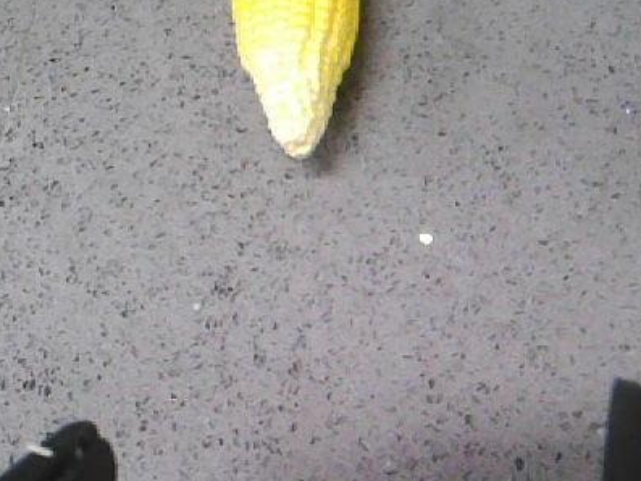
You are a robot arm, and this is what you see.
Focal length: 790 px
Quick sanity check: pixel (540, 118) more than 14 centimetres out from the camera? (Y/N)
Y

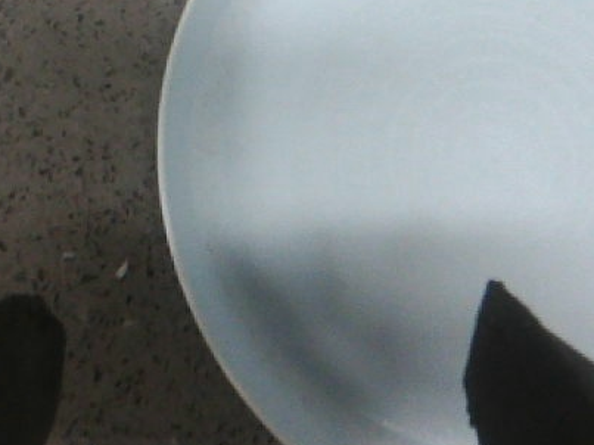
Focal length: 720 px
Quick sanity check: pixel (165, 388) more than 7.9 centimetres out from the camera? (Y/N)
Y

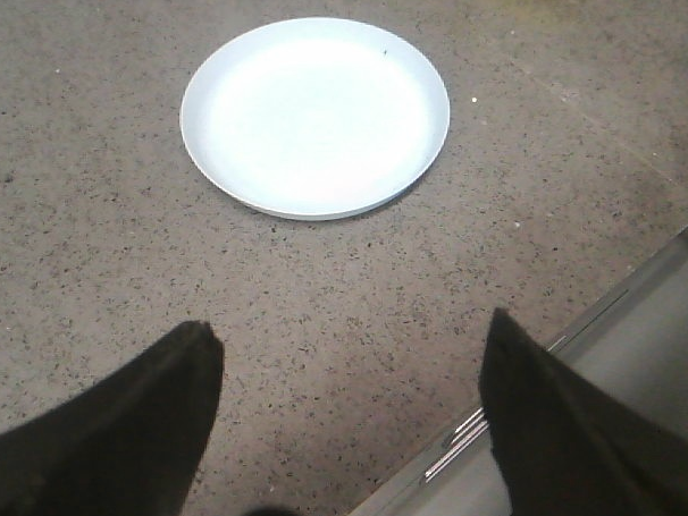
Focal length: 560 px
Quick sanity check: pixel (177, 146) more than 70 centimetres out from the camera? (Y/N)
N

